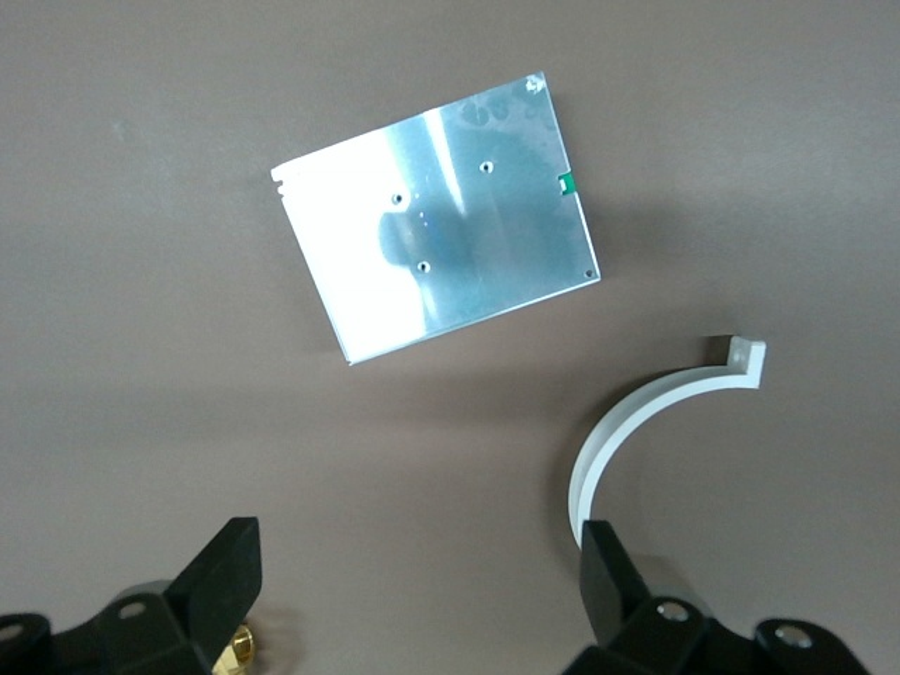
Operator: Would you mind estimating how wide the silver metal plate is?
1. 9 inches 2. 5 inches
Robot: 2.
